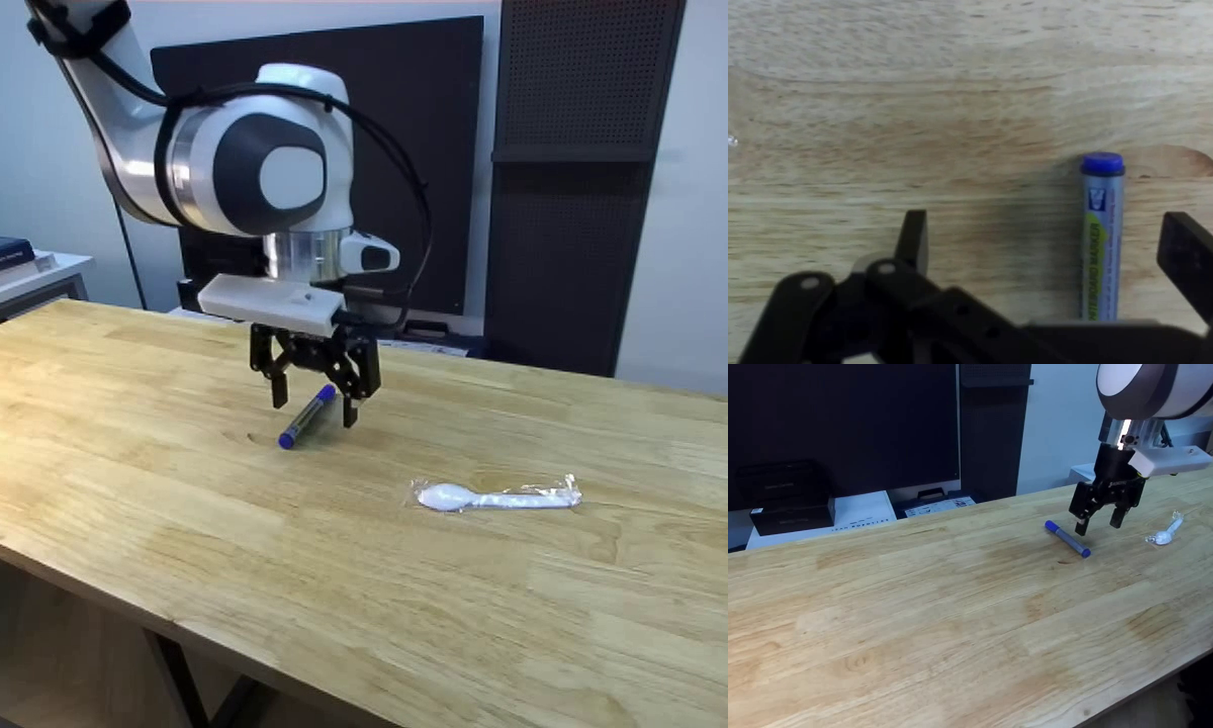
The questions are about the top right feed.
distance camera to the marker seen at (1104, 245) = 19.3 cm
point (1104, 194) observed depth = 18.6 cm
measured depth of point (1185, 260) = 14.3 cm
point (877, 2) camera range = 17.6 cm
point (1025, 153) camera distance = 19.8 cm
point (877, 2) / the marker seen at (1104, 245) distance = 14.1 cm
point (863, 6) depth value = 17.6 cm
